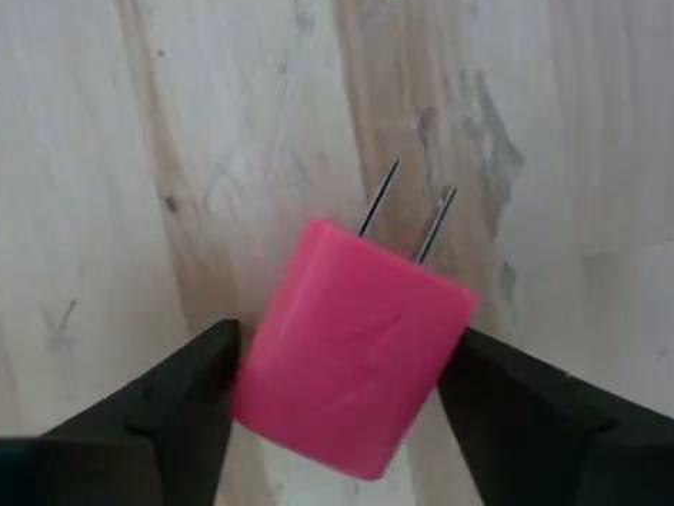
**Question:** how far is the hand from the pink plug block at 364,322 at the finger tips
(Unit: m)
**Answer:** ~0.025 meters.

